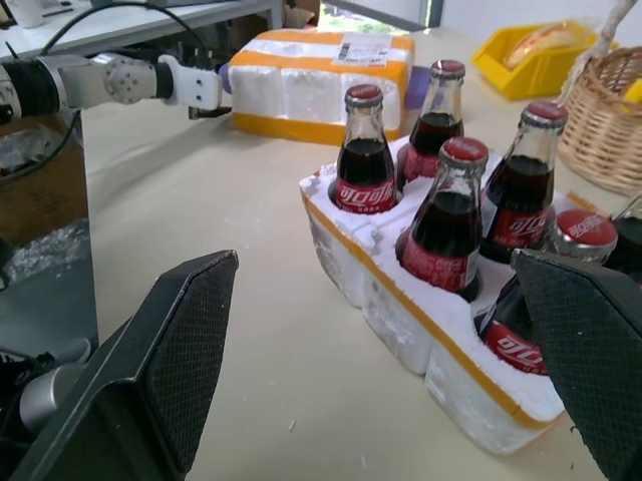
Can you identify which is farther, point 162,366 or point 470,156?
point 470,156

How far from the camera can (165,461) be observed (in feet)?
0.207

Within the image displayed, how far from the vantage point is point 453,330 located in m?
0.246

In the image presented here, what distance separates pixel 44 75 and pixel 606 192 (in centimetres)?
64.3

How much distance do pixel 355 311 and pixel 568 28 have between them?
1.804 ft

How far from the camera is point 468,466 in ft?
0.914

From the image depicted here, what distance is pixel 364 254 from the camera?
0.295 m

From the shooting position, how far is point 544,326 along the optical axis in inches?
3.49

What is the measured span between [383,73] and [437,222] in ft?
1.057

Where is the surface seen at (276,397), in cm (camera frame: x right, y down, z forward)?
(-3.4, 12.7, 32.0)

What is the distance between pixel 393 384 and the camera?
1.062 feet

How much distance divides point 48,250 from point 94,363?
5.704 feet

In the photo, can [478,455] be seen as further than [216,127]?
No

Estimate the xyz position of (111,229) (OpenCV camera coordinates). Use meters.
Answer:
(-0.246, -0.013, 0.468)

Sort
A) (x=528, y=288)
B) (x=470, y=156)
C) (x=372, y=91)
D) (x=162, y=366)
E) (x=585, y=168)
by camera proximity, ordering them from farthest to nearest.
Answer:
(x=585, y=168)
(x=372, y=91)
(x=470, y=156)
(x=528, y=288)
(x=162, y=366)

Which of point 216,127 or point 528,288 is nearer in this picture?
point 528,288

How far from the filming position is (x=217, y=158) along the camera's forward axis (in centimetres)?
56.0

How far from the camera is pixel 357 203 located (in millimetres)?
329

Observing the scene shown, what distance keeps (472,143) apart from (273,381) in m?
0.238

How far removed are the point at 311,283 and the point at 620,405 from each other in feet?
1.117

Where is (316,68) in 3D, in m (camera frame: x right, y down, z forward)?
(-0.003, -0.228, 0.521)

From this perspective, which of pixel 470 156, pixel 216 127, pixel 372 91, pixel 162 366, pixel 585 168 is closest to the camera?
pixel 162 366

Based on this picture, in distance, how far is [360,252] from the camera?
0.983ft
